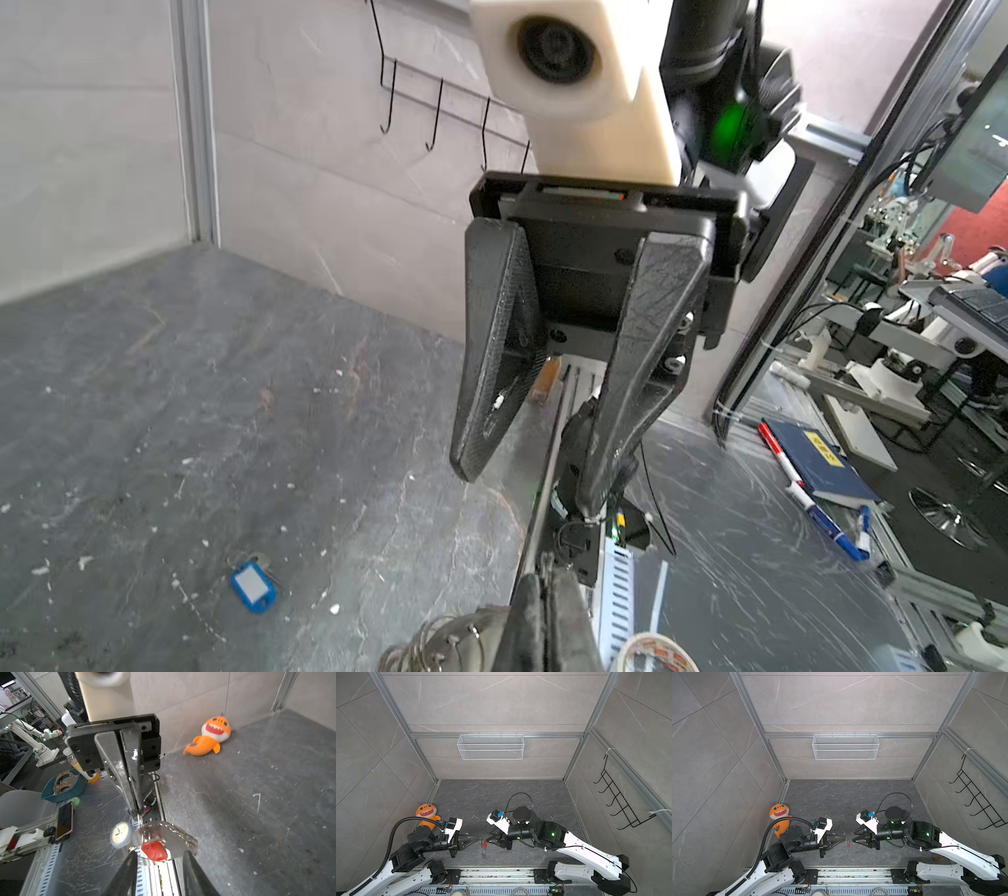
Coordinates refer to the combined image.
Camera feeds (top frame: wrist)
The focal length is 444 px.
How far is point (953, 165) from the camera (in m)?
0.496
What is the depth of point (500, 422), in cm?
15.0
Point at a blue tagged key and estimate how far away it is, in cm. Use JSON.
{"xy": [253, 587], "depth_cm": 38.6}
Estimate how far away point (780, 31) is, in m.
0.585
